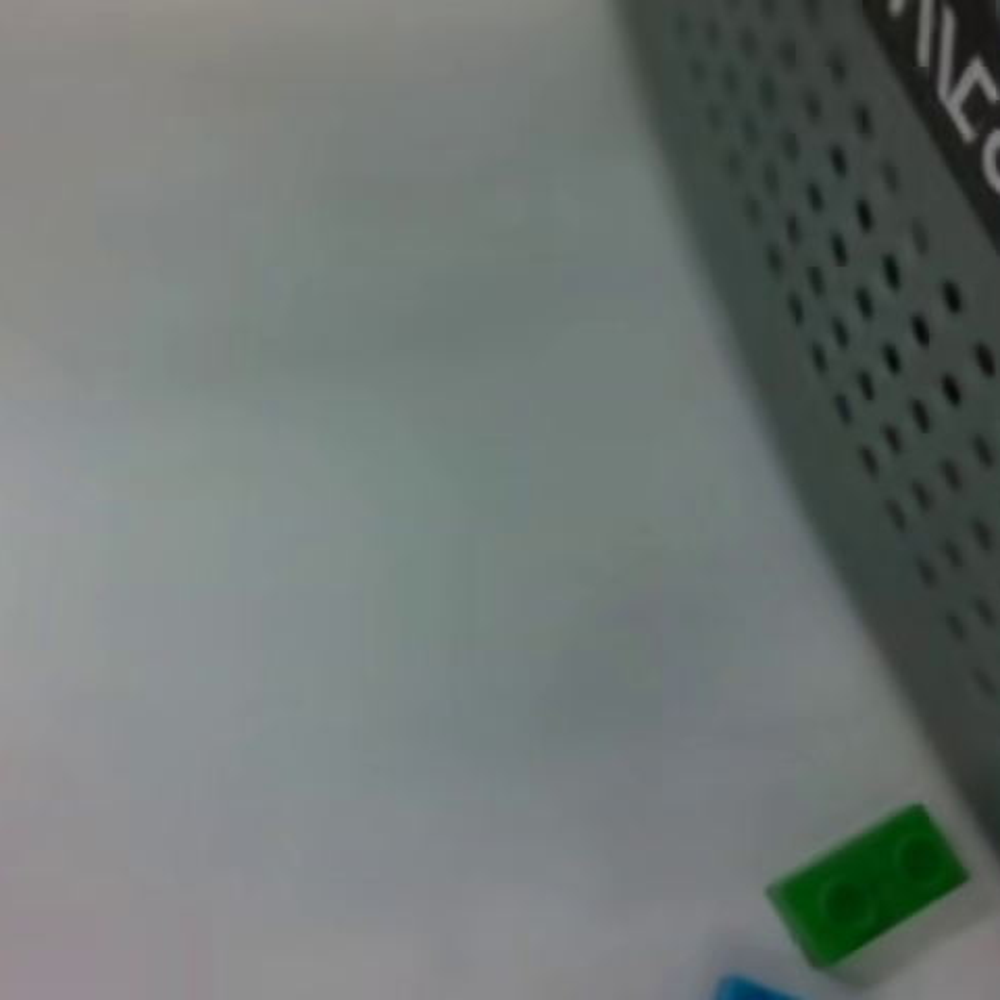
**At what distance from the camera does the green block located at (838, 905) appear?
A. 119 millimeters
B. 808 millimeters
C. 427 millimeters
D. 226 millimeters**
D.

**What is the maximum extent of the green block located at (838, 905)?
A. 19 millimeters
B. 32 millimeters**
B.

